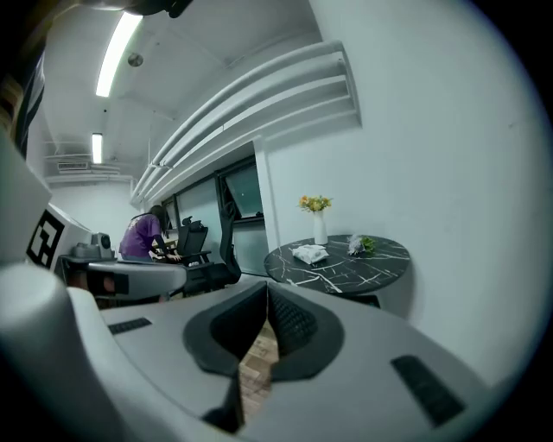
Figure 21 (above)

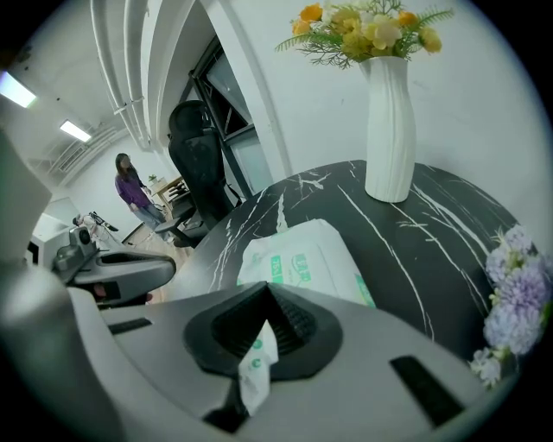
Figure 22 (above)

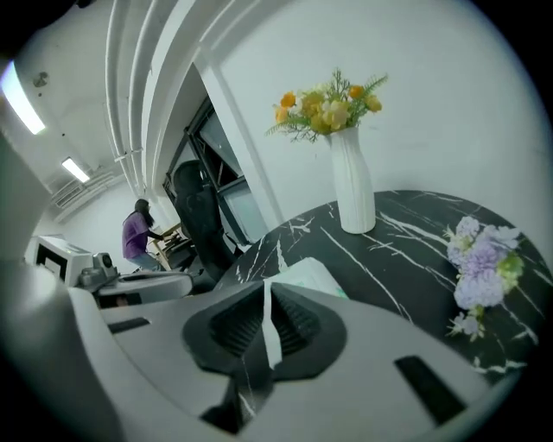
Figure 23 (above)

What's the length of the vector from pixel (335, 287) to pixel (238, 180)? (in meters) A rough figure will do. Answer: 1.3
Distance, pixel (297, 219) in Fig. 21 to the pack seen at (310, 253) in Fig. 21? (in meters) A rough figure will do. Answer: 0.6
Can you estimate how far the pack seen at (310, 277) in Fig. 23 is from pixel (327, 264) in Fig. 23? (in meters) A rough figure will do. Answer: 0.1
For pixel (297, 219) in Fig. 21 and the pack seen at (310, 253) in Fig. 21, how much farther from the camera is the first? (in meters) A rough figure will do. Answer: 0.6
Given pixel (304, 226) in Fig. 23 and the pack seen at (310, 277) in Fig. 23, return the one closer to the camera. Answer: pack seen at (310, 277) in Fig. 23
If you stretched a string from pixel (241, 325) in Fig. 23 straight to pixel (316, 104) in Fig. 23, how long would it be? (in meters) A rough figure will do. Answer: 0.3
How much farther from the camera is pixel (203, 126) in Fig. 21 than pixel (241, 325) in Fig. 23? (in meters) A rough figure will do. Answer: 1.1
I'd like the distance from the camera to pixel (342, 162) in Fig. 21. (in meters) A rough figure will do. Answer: 1.0
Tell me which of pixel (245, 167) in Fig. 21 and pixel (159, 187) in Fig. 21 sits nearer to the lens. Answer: pixel (245, 167) in Fig. 21
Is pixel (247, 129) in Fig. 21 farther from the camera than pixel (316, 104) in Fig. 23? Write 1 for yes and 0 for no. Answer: 1
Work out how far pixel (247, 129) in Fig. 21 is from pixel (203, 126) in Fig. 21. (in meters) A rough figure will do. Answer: 0.5
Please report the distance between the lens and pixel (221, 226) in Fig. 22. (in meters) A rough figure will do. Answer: 0.3
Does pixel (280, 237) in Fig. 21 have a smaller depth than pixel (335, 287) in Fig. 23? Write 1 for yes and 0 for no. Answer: 0
